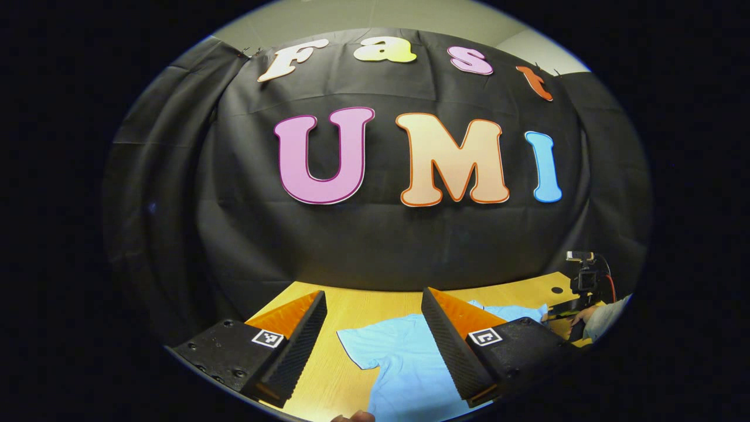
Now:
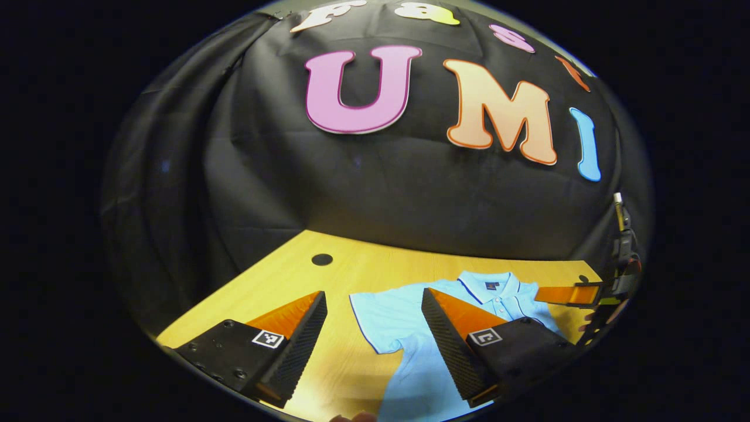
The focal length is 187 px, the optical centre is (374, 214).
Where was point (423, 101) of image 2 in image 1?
[379, 166]
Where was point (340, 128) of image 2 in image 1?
[312, 199]
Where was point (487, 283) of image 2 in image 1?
hidden
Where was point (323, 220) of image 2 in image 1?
[308, 272]
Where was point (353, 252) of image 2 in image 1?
[337, 299]
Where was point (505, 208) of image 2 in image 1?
[462, 248]
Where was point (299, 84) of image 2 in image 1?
[271, 149]
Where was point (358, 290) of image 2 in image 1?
[343, 327]
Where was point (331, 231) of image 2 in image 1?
[317, 282]
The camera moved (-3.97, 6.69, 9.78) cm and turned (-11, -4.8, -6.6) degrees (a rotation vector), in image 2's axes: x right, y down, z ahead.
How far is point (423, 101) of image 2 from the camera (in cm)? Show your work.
In image 1: (379, 166)
Lens distortion: too large to triangulate
Depth ≈ 33.9 cm
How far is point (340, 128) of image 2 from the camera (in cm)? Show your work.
In image 1: (312, 199)
Lens distortion: too large to triangulate
Depth ≈ 39.4 cm
